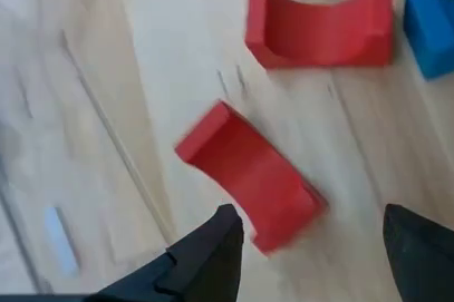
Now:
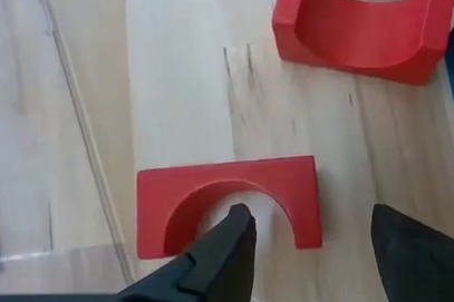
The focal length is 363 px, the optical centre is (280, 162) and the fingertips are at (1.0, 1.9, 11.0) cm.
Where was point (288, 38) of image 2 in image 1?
[263, 52]
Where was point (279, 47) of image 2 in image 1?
[259, 60]
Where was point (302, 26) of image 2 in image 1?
[272, 39]
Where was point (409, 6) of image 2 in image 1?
[361, 0]
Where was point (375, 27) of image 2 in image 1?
[335, 25]
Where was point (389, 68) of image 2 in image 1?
[351, 58]
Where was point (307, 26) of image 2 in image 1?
[277, 38]
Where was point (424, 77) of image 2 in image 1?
[385, 59]
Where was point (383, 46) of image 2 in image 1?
[344, 40]
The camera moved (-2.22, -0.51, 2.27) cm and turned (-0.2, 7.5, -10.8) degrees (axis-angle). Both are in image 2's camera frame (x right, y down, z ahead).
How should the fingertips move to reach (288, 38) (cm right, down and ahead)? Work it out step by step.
Match in image 1: (263, 52)
Lens distortion: small
Without the rotation = (263, 52) rotated by (0.2, -7.5, 10.8) degrees = (237, 44)
Shift in x = 237 - 288 = -51 px
Pixels from centre = 237 - 280 = -43 px
Depth = (focal length · move right - pixels from centre · move ahead) / shift = (363 · (-2.22) - (-43) · 2.27) / (-51) = (-805.86 - (-97.61)) / (-51) = -708.25 / (-51) = 13.9 cm
Right of the camera = (x - centre x) · depth / focal length = (288 - 280) · 13.9 / 363 = 0.3 cm
Down from the camera = (y - centre y) · depth / focal length = (38 - 162) · 13.9 / 363 = -4.7 cm
From the fingertips = (right, down, depth) - fingertips = (0.3, -4.7, 13.9) - (1.0, 1.9, 11.0) = (-0.7, -6.6, 2.9) cm
Between the fingers? no
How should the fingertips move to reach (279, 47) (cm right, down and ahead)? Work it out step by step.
Match in image 1: (259, 60)
Lens distortion: small
Without the rotation = (259, 60) rotated by (0.2, -7.5, 10.8) degrees = (231, 51)
Shift in x = 231 - 279 = -48 px
Pixels from centre = 231 - 280 = -49 px
Depth = (focal length · move right - pixels from centre · move ahead) / shift = (363 · (-2.22) - (-49) · 2.27) / (-48) = (-805.86 - (-111.23)) / (-48) = -694.63 / (-48) = 14.5 cm
Right of the camera = (x - centre x) · depth / focal length = (279 - 280) · 14.5 / 363 = 0.0 cm
Down from the camera = (y - centre y) · depth / focal length = (47 - 162) · 14.5 / 363 = -4.6 cm
From the fingertips = (right, down, depth) - fingertips = (0.0, -4.6, 14.5) - (1.0, 1.9, 11.0) = (-1.0, -6.5, 3.5) cm
Between the fingers? no
